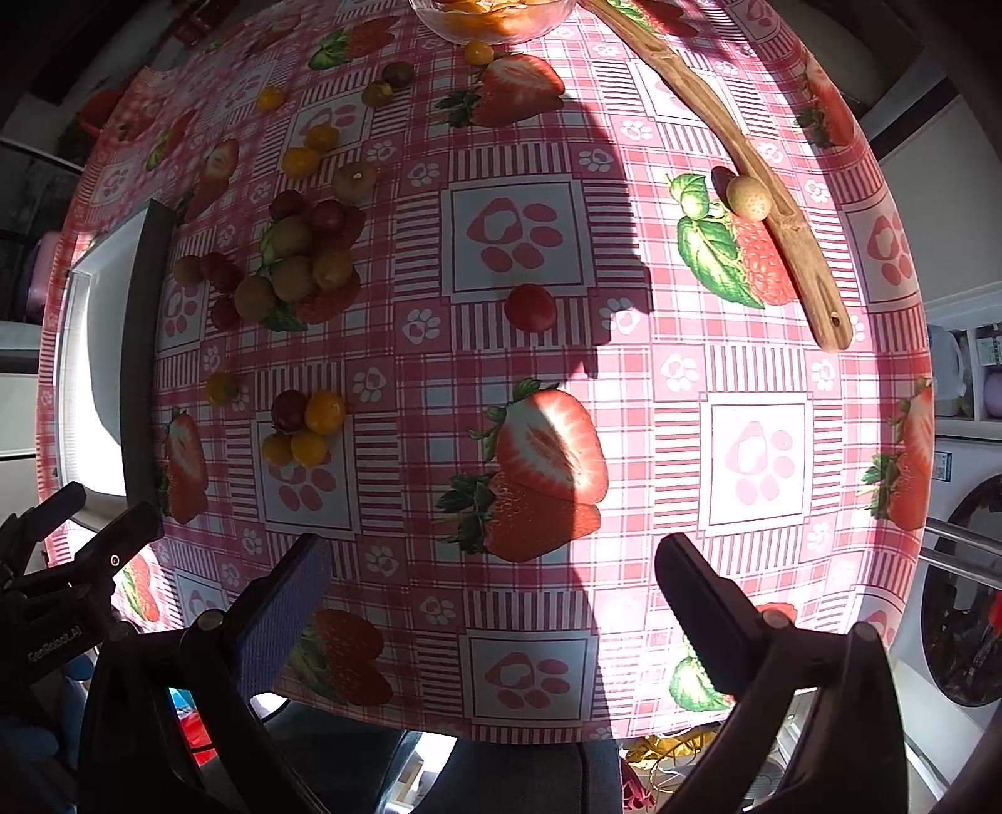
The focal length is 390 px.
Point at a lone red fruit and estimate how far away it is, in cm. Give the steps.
Location: (530, 307)
Edges: (503, 308), (557, 308)
Span in the image = 557 − 503 = 54 px
True span ≈ 2.4 cm
Depth = focal length × true span / span in the image = 390 × 2.4 / 54 = 17.3 cm
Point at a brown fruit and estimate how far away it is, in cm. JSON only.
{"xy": [749, 198], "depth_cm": 14.3}
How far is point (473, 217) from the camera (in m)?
0.185
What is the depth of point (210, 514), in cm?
21.5
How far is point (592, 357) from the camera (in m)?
0.180
